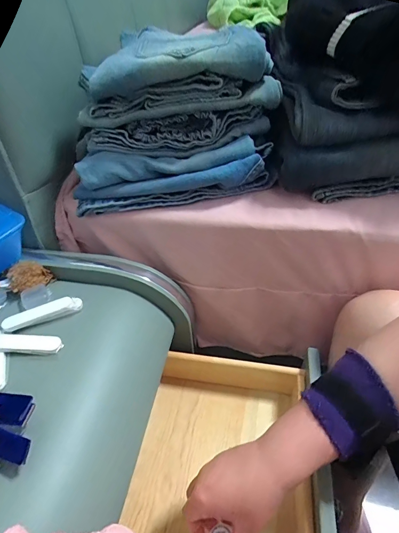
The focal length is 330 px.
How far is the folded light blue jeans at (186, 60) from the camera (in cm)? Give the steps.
Opposite edges: (80, 76), (269, 54)
True span ≈ 26.7 cm
Apparent span = √((269 - 80)² + (76 - 54)²) = 190 px
Distance = focal length × true span / apparent span = 330 × 26.7 / 190 = 46.4 cm
